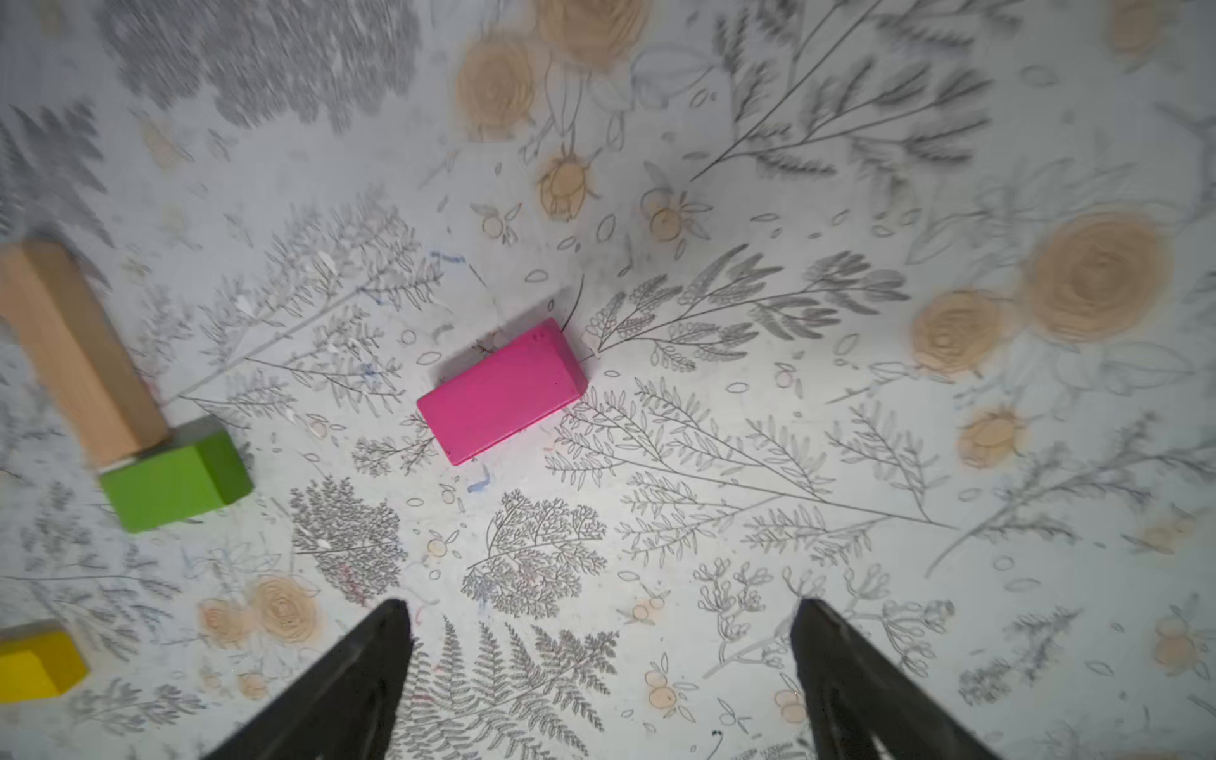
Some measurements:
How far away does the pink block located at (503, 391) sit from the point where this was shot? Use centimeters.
Maybe 15.8 cm.
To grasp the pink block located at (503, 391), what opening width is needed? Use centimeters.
The pink block located at (503, 391): about 2.8 cm.
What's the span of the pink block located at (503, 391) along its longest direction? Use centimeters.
Probably 6.2 cm.
